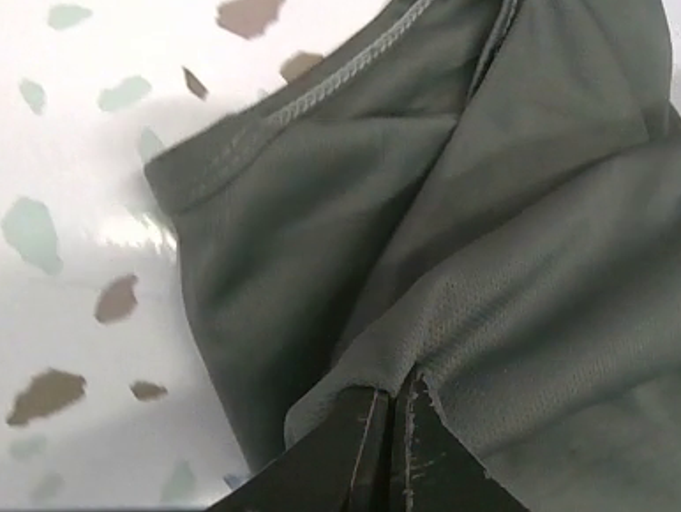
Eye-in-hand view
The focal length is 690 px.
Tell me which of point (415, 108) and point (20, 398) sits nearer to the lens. Point (20, 398).
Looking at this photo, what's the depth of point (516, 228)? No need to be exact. Around 17 cm.
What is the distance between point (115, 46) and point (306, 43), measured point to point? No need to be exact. Around 5 cm.
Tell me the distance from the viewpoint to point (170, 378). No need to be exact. Around 19 cm.
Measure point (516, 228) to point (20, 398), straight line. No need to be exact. Around 13 cm.
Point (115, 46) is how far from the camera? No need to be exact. Around 19 cm.
